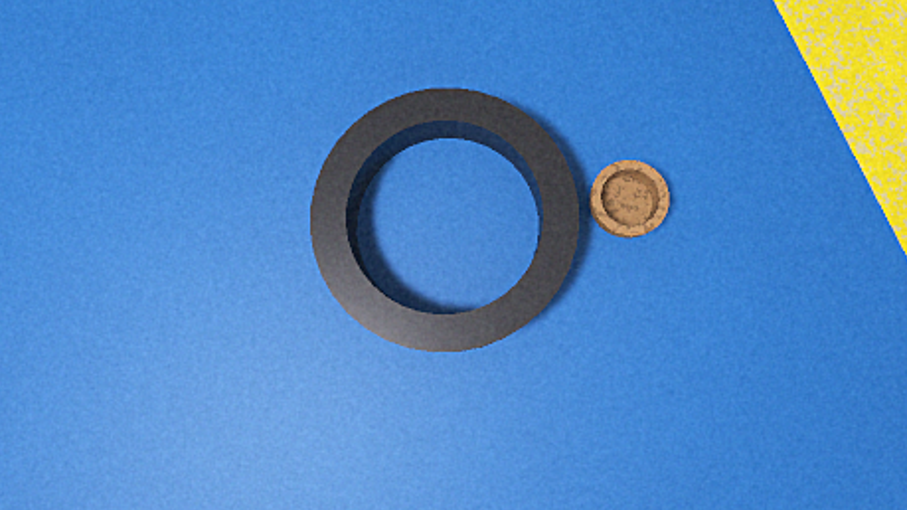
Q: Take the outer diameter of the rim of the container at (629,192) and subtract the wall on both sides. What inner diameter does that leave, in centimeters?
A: approximately 2.3 cm
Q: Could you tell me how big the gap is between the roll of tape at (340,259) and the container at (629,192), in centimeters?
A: approximately 0.7 cm
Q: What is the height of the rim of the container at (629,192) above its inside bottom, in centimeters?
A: approximately 1.0 cm
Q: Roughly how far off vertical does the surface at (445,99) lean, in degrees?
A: approximately 90°
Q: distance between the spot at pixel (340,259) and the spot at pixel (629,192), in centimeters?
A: approximately 12.1 cm
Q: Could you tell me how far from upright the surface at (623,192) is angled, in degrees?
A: approximately 90°
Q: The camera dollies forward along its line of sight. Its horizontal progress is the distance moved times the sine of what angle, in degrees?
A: approximately 8°
